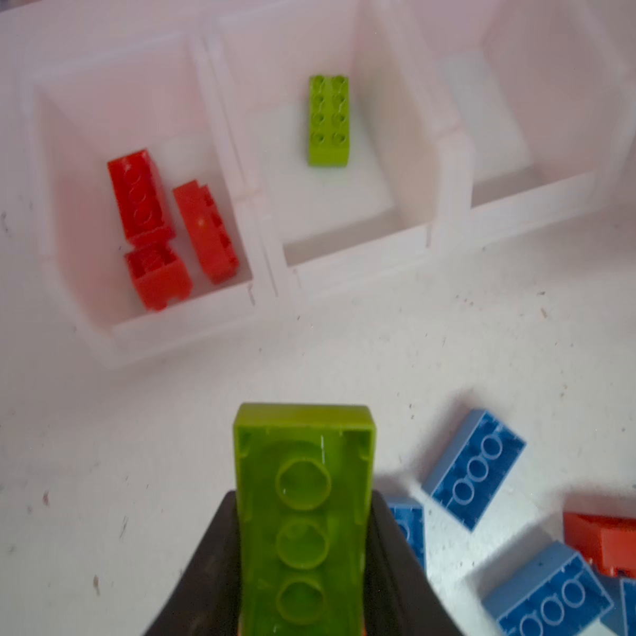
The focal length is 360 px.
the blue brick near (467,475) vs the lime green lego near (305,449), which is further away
the blue brick
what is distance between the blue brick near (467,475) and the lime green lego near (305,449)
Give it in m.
0.196 m
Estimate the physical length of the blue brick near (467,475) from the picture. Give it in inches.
2.4 in
